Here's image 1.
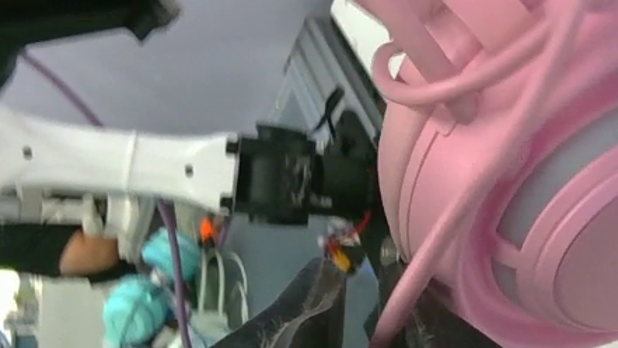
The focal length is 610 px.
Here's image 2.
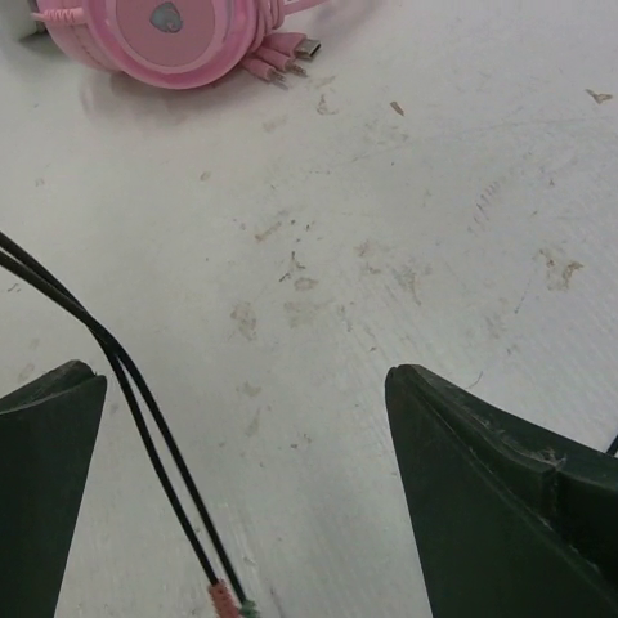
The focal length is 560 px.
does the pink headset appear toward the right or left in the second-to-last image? right
